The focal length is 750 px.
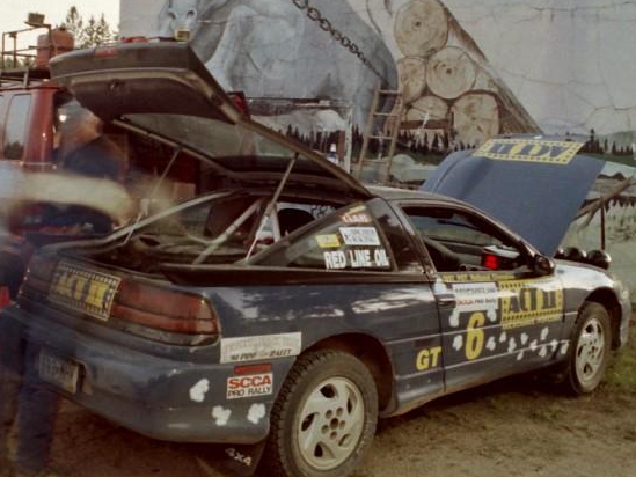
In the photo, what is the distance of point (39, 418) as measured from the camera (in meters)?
3.55

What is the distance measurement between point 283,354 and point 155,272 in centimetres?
74

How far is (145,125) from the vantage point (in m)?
4.23

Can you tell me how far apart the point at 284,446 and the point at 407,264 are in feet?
3.98

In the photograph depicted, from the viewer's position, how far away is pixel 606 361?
5588 millimetres

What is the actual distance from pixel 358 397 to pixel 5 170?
2558 mm

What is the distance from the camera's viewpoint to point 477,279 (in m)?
4.45

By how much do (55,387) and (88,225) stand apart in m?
2.14

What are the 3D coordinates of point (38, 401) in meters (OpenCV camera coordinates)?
(-1.30, 0.76, 3.54)

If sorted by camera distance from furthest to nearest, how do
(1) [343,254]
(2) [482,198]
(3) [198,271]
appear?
(2) [482,198]
(1) [343,254]
(3) [198,271]

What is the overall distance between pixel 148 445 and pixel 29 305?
1007 mm

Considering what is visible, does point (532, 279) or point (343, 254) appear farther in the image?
point (532, 279)

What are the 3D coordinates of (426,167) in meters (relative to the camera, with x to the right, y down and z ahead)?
(1.49, -0.98, 10.17)

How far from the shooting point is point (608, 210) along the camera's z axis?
367 inches

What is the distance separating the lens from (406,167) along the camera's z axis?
1029 centimetres

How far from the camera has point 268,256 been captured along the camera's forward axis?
3.61 meters

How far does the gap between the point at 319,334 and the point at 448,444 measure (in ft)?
4.43

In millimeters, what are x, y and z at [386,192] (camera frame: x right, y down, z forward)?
(398, -267, 4336)

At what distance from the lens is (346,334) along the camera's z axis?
3.72m

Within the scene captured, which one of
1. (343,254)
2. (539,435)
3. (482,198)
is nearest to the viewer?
(343,254)

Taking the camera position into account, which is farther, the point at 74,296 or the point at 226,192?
the point at 226,192

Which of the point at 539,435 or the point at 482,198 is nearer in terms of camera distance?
the point at 539,435

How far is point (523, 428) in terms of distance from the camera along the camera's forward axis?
470cm
